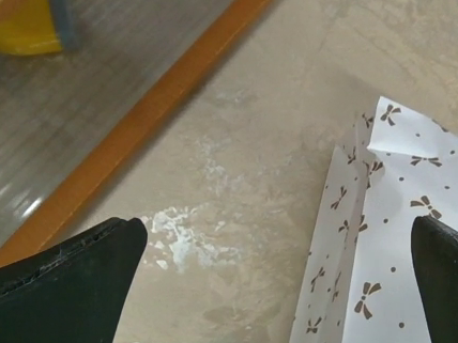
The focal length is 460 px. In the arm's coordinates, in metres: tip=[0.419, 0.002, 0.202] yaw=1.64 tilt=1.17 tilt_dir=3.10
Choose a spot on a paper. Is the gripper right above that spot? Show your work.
Paper: at (407, 173)
Where the gripper would land: (218, 266)
Gap right in the picture ≈ 0.090 m
Gap up in the picture ≈ 0.045 m
Picture right, in the arm's axes = (cos(yaw), sin(yaw)) = (cos(1.64), sin(1.64)) = (-0.069, 0.998)
Picture up, in the arm's axes = (-sin(yaw), cos(yaw)) = (-0.998, -0.069)
Move = gap right · picture right + gap up · picture up = 0.090 · (-0.069, 0.998) + 0.045 · (-0.998, -0.069) = (-0.051, 0.087) m
Goal = tip + move = (0.419, 0.002) + (-0.051, 0.087) = (0.368, 0.089) m
Length of the move = √((-0.051)² + 0.087²) = 0.101 m
Lined up (within 0.02 m)? 0.101 ≥ 0.02, so no
